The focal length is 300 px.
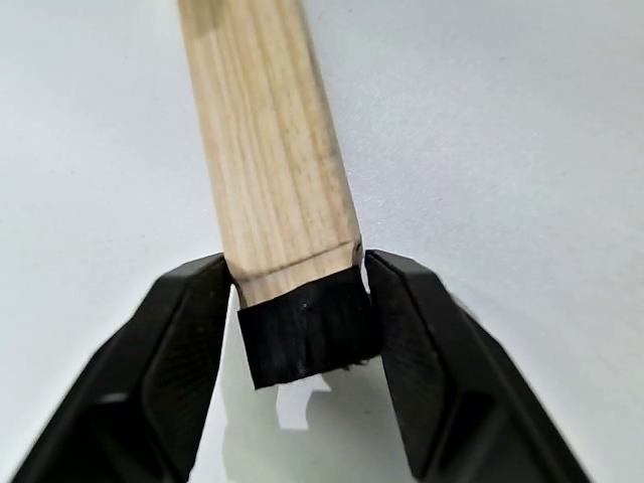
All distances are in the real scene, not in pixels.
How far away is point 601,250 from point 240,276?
107mm

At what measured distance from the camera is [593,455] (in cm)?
8.2

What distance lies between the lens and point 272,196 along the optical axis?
9.3 cm

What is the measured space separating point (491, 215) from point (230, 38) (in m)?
0.11

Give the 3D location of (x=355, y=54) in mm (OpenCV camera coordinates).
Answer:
(13, -72, 110)

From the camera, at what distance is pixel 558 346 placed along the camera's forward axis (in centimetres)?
8.7

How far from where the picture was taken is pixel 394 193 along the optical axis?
0.334ft

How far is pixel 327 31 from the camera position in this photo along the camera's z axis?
4.47 inches

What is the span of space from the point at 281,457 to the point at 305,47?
0.13 metres

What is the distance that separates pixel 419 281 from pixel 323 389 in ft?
0.17

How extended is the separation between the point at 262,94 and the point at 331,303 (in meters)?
0.07

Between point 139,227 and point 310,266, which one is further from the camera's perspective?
point 139,227

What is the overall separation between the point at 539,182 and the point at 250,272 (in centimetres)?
9.4

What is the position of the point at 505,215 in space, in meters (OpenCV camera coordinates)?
(0.058, -0.012, 0.095)

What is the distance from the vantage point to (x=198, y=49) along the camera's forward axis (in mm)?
110

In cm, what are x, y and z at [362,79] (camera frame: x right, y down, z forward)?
(1.5, -6.2, 10.9)

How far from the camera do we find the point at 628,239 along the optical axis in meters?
0.09

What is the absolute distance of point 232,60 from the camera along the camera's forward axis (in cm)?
10.5

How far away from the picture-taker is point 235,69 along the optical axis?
0.10 m
